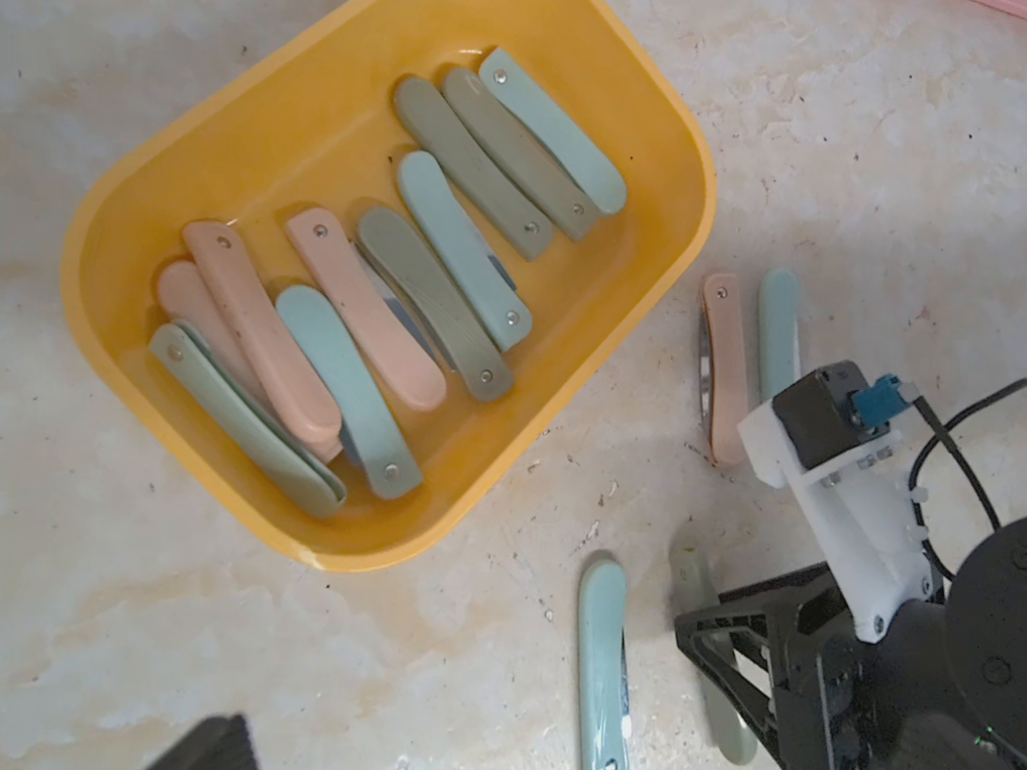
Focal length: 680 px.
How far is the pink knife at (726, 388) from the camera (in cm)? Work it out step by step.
Physical size ≈ 9.8 cm
Edges: (723, 273), (728, 465)
Apparent size = √((728 - 723)² + (465 - 273)²) = 192 px
Distance from the camera = focal length × physical size / apparent size = 680 × 9.8 / 192 = 34.7 cm
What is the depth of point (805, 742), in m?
0.24
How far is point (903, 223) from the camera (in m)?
0.44
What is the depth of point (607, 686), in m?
0.31
